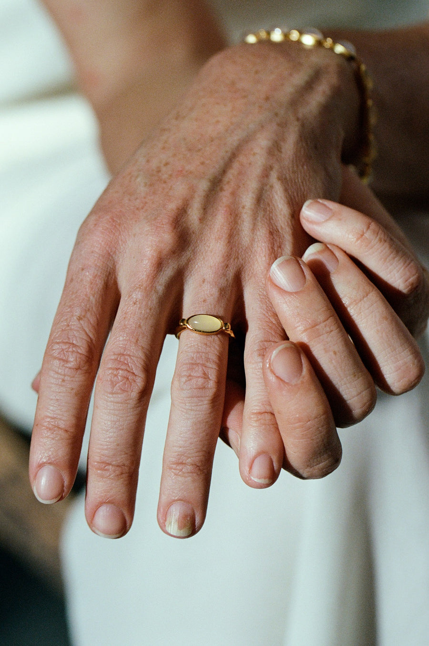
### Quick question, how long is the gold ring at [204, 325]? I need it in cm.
1.9 centimeters

